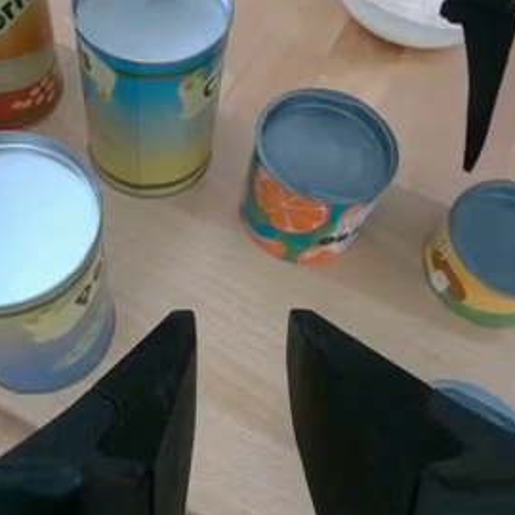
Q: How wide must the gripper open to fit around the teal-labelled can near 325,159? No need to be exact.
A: 6 centimeters
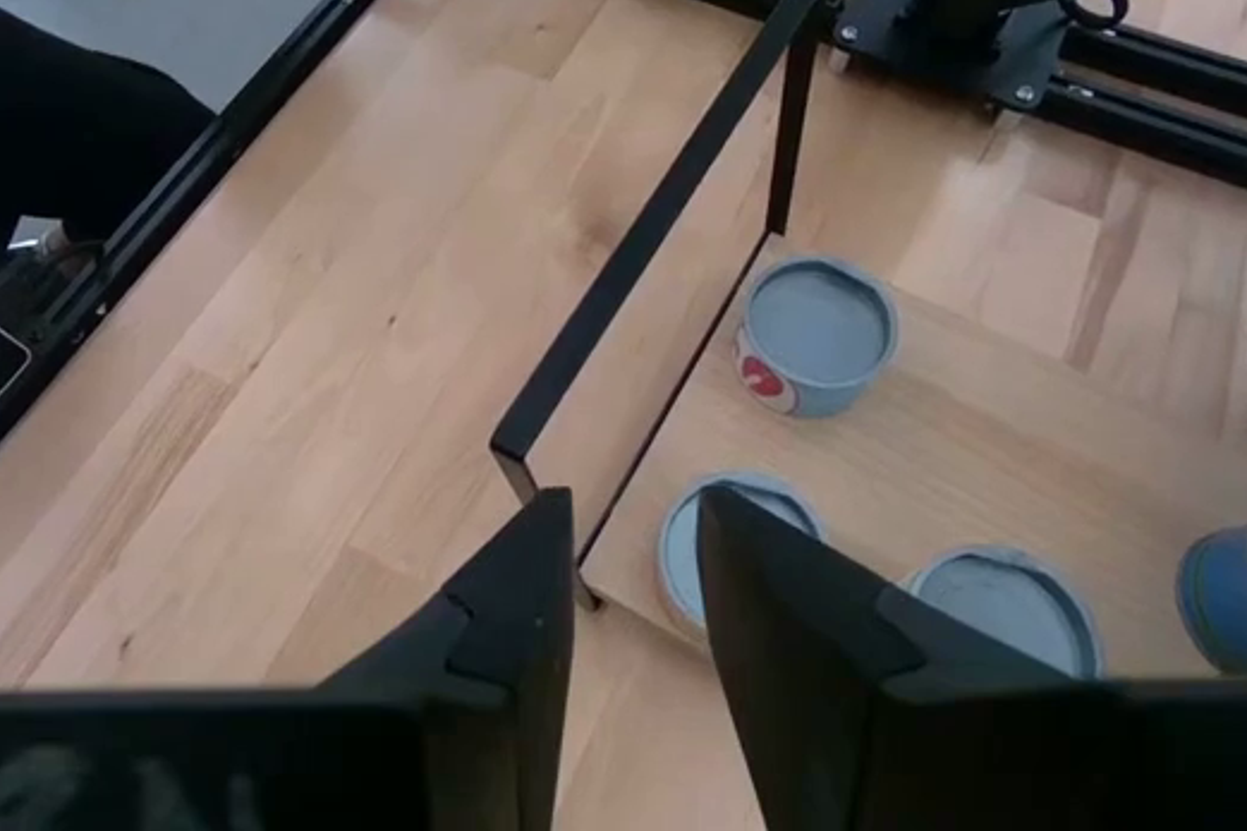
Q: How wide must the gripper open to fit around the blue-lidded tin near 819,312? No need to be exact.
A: 7 centimeters
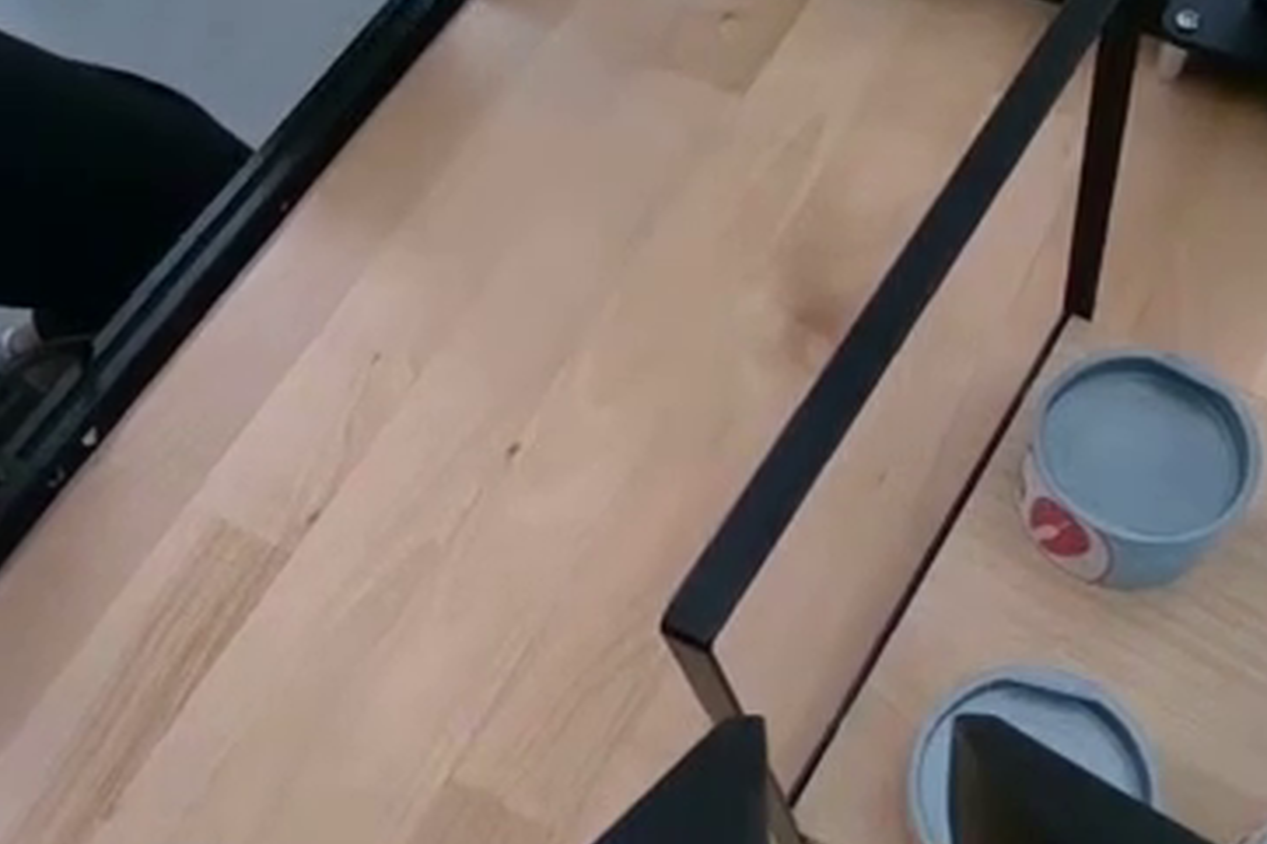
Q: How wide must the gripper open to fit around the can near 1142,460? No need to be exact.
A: 6 centimeters
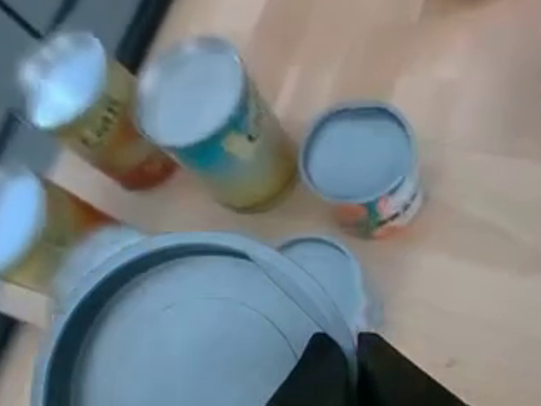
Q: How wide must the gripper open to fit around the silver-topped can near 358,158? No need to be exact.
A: 6 centimeters
